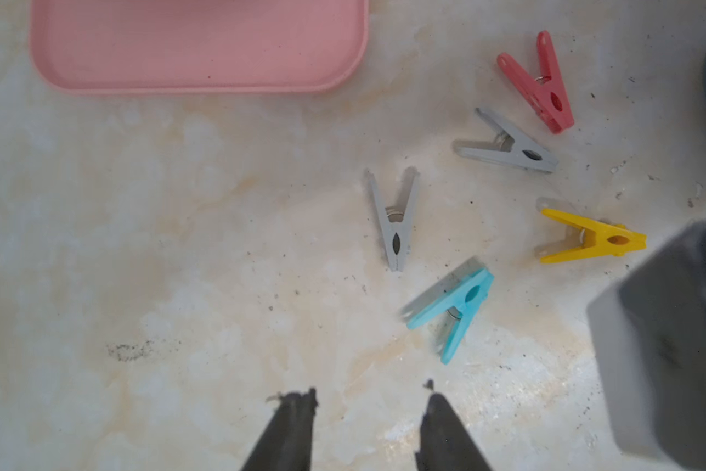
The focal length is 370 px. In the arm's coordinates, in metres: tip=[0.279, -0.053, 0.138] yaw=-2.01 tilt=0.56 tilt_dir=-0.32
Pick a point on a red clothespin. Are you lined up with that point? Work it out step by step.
Red clothespin: at (537, 89)
Spot straight below the gripper: (368, 302)
Error right in the picture ≈ 0.098 m
Error up in the picture ≈ 0.116 m
Picture right, in the arm's axes = (cos(yaw), sin(yaw)) = (cos(-2.01), sin(-2.01)) = (-0.425, -0.905)
Picture up, in the arm's axes = (-sin(yaw), cos(yaw)) = (0.905, -0.425)
Move = error right × picture right + error up × picture up = 0.098 × (-0.425, -0.905) + 0.116 × (0.905, -0.425) = (0.063, -0.138) m
New position = tip + move = (0.279, -0.053) + (0.063, -0.138) = (0.342, -0.191) m
Length of the move = √(0.063² + (-0.138)²) = 0.152 m
Lined up (within 0.02 m)? 0.152 ≥ 0.02, so no
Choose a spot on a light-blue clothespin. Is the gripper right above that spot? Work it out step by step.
Light-blue clothespin: at (455, 312)
Spot straight below the gripper: (368, 302)
Error right in the picture ≈ 0.050 m
Error up in the picture ≈ -0.004 m
Picture right, in the arm's axes = (cos(yaw), sin(yaw)) = (cos(-2.01), sin(-2.01)) = (-0.425, -0.905)
Picture up, in the arm's axes = (-sin(yaw), cos(yaw)) = (0.905, -0.425)
Move = error right × picture right + error up × picture up = 0.050 × (-0.425, -0.905) + (-0.004) × (0.905, -0.425) = (-0.025, -0.044) m
New position = tip + move = (0.279, -0.053) + (-0.025, -0.044) = (0.254, -0.097) m
Length of the move = √((-0.025)² + (-0.044)²) = 0.051 m
Lined up (within 0.02 m)? 0.051 ≥ 0.02, so no
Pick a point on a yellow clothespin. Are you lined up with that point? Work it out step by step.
Yellow clothespin: at (592, 239)
Spot straight below the gripper: (368, 302)
Error right in the picture ≈ 0.127 m
Error up in the picture ≈ 0.036 m
Picture right, in the arm's axes = (cos(yaw), sin(yaw)) = (cos(-2.01), sin(-2.01)) = (-0.425, -0.905)
Picture up, in the arm's axes = (-sin(yaw), cos(yaw)) = (0.905, -0.425)
Move = error right × picture right + error up × picture up = 0.127 × (-0.425, -0.905) + 0.036 × (0.905, -0.425) = (-0.021, -0.130) m
New position = tip + move = (0.279, -0.053) + (-0.021, -0.130) = (0.258, -0.183) m
Length of the move = √((-0.021)² + (-0.130)²) = 0.132 m
Lined up (within 0.02 m)? 0.132 ≥ 0.02, so no
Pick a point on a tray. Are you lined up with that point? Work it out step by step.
Tray: at (202, 22)
Spot straight below the gripper: (368, 302)
Error right in the picture ≈ -0.106 m
Error up in the picture ≈ 0.167 m
Picture right, in the arm's axes = (cos(yaw), sin(yaw)) = (cos(-2.01), sin(-2.01)) = (-0.425, -0.905)
Picture up, in the arm's axes = (-sin(yaw), cos(yaw)) = (0.905, -0.425)
Move = error right × picture right + error up × picture up = -0.106 × (-0.425, -0.905) + 0.167 × (0.905, -0.425) = (0.196, 0.025) m
New position = tip + move = (0.279, -0.053) + (0.196, 0.025) = (0.475, -0.028) m
Length of the move = √(0.196² + 0.025²) = 0.198 m
Lined up (within 0.02 m)? 0.198 ≥ 0.02, so no
